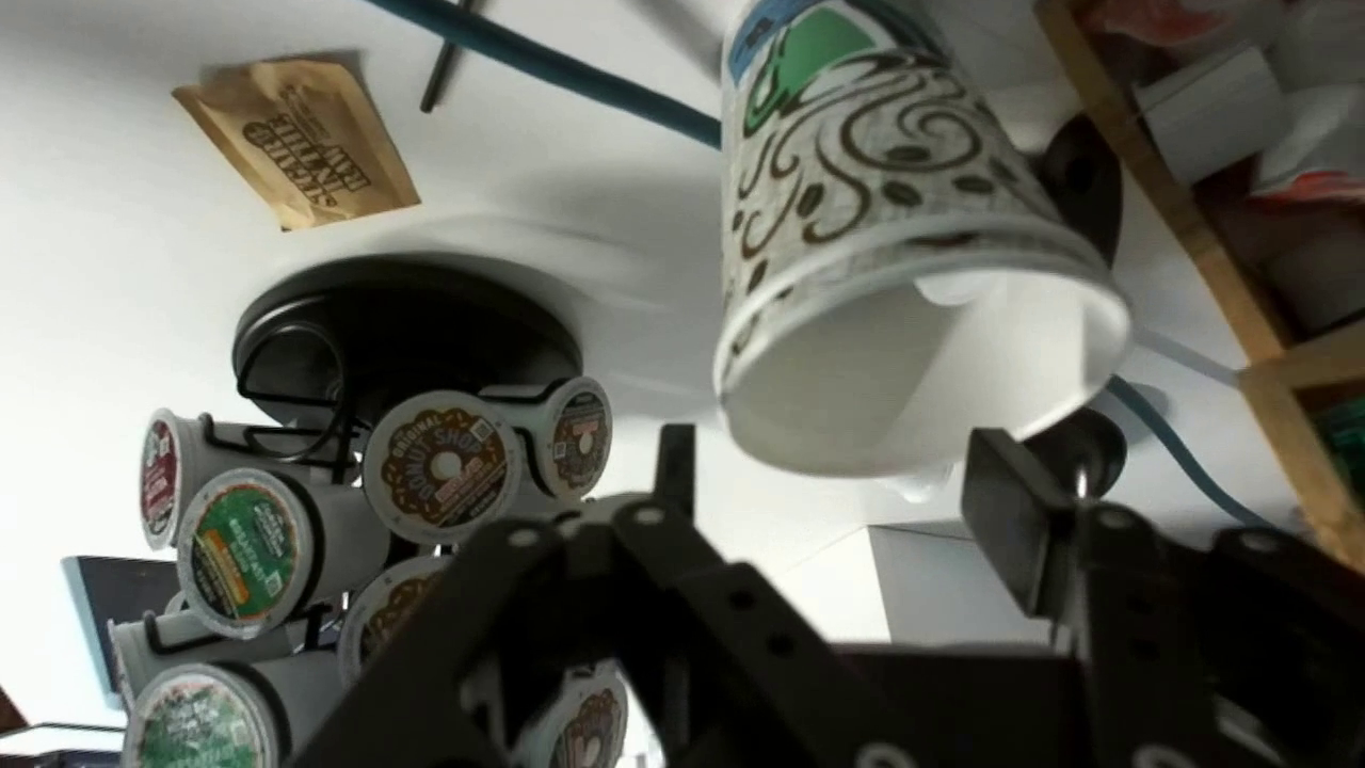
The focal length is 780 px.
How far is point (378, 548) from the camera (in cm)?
26.1
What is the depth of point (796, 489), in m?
0.526
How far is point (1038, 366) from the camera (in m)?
0.190
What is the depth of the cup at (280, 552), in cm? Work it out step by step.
True size ≈ 4.7 cm
Opposite edges: (240, 468), (306, 606)
Apparent size = sqrt((306 - 240)^2 + (606 - 468)^2) = 153 px
Depth = focal length * true size / apparent size = 780 * 4.7 / 153 = 24.0 cm
